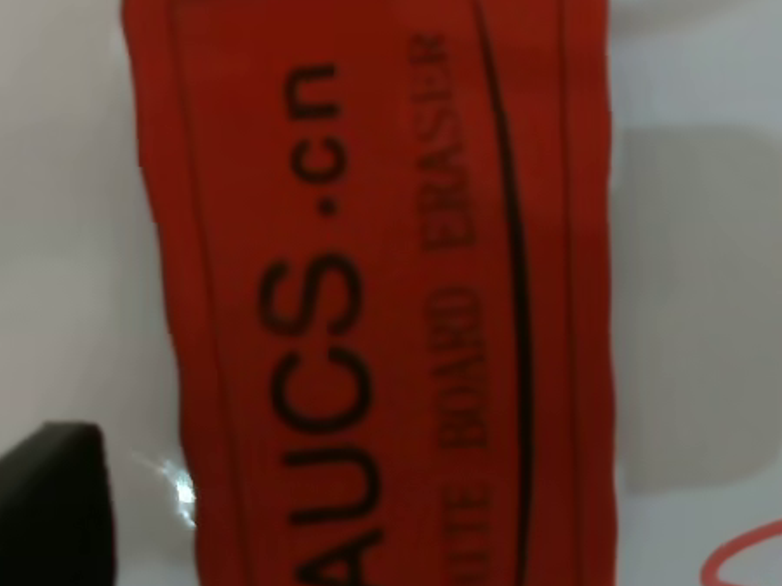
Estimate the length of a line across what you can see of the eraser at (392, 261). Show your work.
Physical size ≈ 5.2 cm
Endpoints: (161, 266), (608, 258)
Size in the image = sqrt((608 - 161)^2 + (266 - 258)^2) = 447 px
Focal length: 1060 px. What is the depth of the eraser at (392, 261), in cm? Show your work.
Depth = focal length * physical size / size in the image = 1060 * 5.2 / 447 = 12.3 cm
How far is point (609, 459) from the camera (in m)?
0.133
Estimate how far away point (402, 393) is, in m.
0.127
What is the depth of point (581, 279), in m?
0.127
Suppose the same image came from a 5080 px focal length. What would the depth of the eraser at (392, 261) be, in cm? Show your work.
Depth = focal length * physical size / size in the image = 5080 * 5.2 / 447 = 59.1 cm
